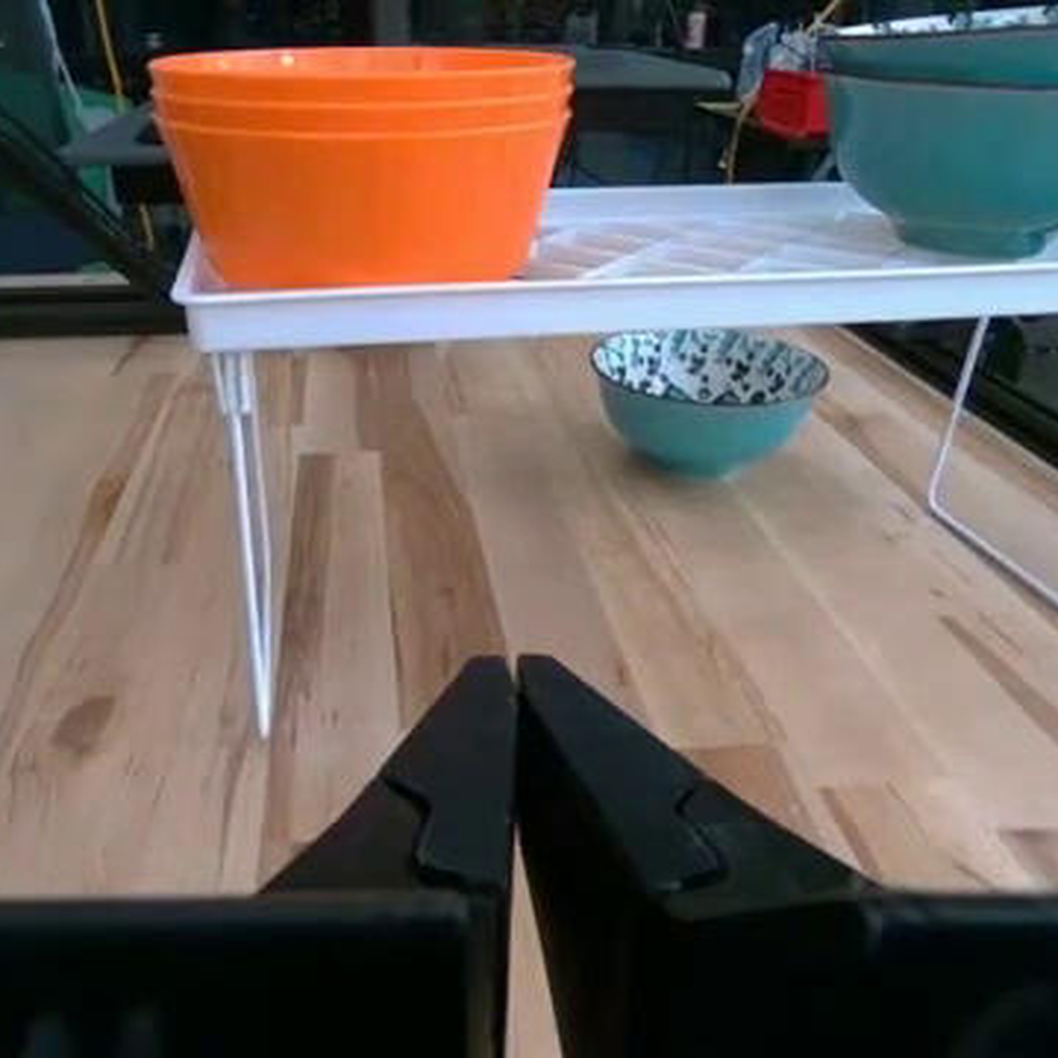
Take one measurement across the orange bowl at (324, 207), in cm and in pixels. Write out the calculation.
Actual span ≈ 10.4 cm
Edge pixels: (186, 201), (542, 201)
Span in pixels = 542 - 186 = 356 px
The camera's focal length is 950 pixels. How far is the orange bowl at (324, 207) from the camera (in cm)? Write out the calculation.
Depth = focal length × actual span / span in pixels = 950 × 10.4 / 356 = 27.8 cm
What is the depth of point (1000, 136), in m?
0.274
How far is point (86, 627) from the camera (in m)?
0.386
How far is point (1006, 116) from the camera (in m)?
0.269
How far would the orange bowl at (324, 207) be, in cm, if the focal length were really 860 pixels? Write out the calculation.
Depth = focal length × actual span / span in pixels = 860 × 10.4 / 356 = 25.1 cm
